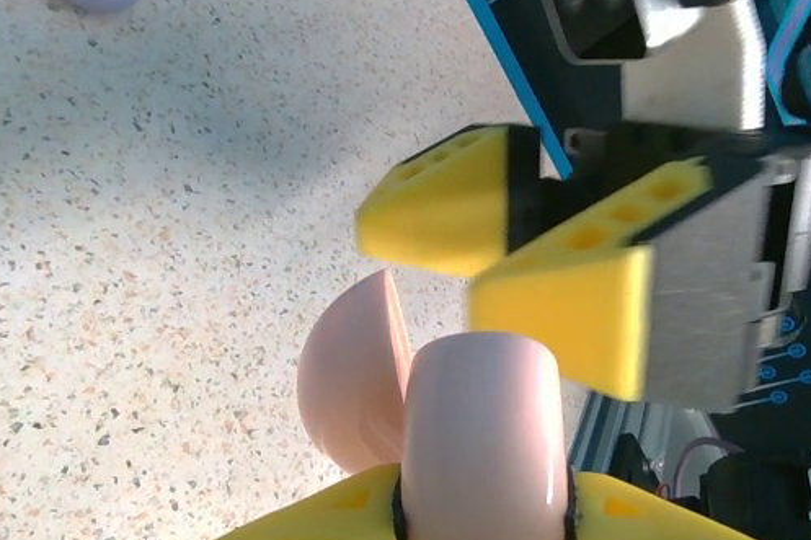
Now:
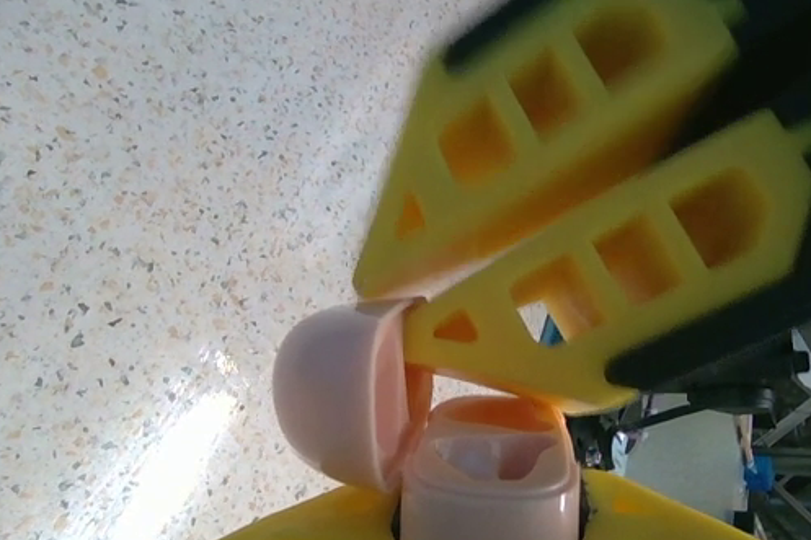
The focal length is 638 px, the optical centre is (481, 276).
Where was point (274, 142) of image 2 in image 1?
[295, 303]
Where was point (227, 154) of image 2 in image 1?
[254, 307]
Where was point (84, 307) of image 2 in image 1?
[115, 412]
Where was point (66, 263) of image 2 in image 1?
[108, 374]
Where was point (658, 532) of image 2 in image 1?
on the gripper
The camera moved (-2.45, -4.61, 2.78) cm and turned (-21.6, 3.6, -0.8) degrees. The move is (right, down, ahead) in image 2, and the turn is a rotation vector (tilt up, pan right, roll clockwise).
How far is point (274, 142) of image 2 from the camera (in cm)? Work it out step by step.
Match in image 1: (295, 303)
Lens distortion: small
With the camera's turn undone = (295, 303) rotated by (21.6, -3.6, 0.8) degrees = (239, 49)
Disparity in y = 49 - 142 = -93 px
Pixels from centre = 49 - 276 = -227 px
Depth = (focal length * move down - pixels from centre * move ahead) / disparity = (638 * (-4.61) - (-227) * 2.78) / (-93) = (-2941.18 - (-631.06)) / (-93) = -2310.12 / (-93) = 24.8 cm
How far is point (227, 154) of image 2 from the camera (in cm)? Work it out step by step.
Match in image 1: (254, 307)
Lens distortion: small
With the camera's turn undone = (254, 307) rotated by (21.6, -3.6, 0.8) degrees = (194, 52)
Disparity in y = 52 - 154 = -102 px
Pixels from centre = 52 - 276 = -224 px
Depth = (focal length * move down - pixels from centre * move ahead) / disparity = (638 * (-4.61) - (-224) * 2.78) / (-102) = (-2941.18 - (-622.72)) / (-102) = -2318.46 / (-102) = 22.7 cm
